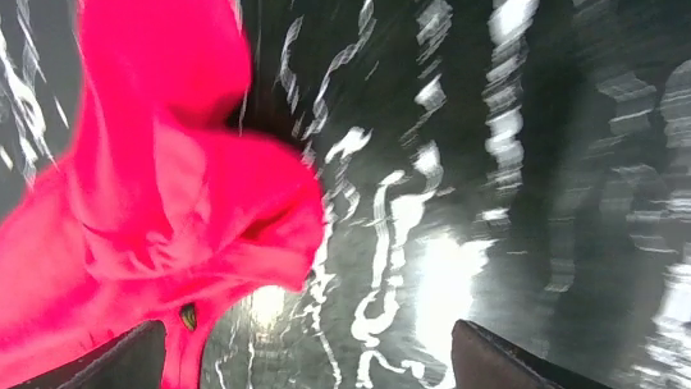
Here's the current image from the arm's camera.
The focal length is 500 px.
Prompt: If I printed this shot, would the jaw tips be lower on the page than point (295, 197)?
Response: Yes

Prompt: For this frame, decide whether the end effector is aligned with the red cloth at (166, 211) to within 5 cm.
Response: No

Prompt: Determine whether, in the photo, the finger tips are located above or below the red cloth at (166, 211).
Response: Below

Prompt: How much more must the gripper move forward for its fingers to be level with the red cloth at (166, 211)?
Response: 9.3 cm

